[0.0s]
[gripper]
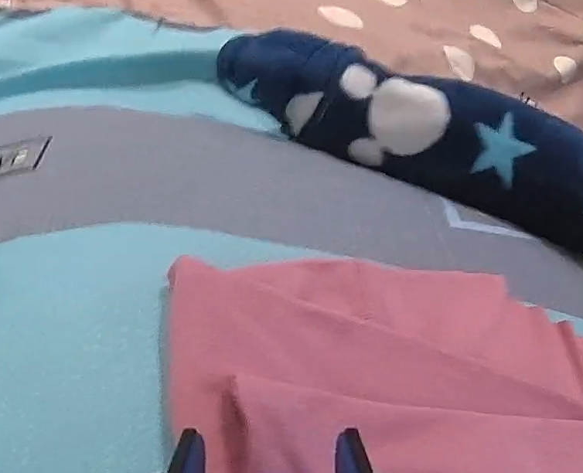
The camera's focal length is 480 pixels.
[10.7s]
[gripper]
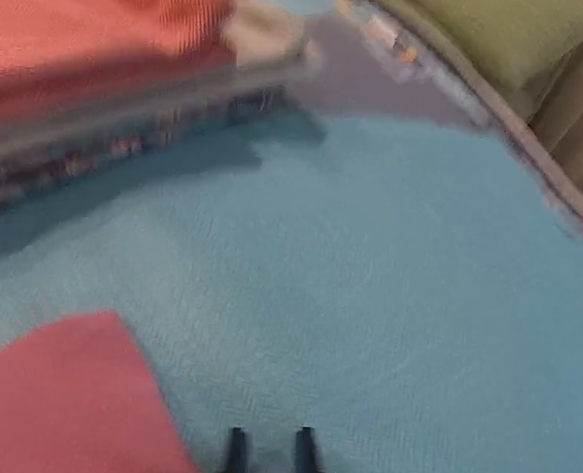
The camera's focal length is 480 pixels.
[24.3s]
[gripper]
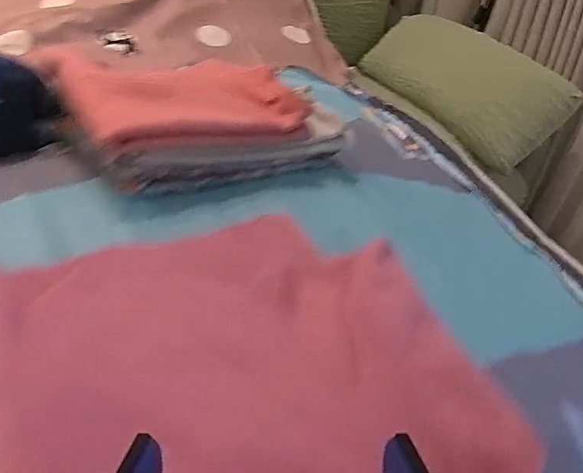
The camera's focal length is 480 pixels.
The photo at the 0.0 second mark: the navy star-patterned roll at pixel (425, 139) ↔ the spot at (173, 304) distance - 0.252 meters.
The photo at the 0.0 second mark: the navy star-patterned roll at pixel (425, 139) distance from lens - 0.348 meters.
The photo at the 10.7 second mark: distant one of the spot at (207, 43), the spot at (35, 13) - The spot at (207, 43).
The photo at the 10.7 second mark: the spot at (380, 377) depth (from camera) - 0.155 meters.
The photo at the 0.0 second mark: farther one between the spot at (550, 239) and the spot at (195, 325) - The spot at (550, 239).
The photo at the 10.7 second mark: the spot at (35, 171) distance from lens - 0.155 meters.
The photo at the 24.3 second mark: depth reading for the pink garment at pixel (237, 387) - 0.210 meters.
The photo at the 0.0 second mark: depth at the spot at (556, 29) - 0.846 meters.
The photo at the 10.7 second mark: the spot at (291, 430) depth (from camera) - 0.131 meters.
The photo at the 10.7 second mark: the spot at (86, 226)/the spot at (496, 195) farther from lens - The spot at (496, 195).
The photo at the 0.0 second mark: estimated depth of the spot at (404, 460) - 0.151 meters.
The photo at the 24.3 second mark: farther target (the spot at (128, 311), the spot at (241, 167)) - The spot at (241, 167).
